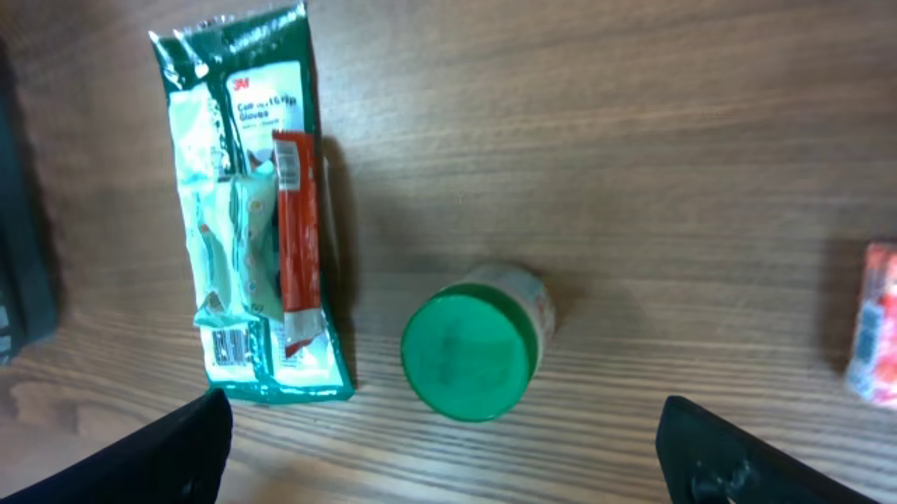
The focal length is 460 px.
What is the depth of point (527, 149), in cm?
27.2
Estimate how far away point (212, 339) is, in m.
0.374
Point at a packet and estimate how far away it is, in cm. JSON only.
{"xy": [234, 62], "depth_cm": 32.7}
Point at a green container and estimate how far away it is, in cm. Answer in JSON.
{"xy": [481, 329], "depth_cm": 21.1}
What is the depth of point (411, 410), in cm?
33.6
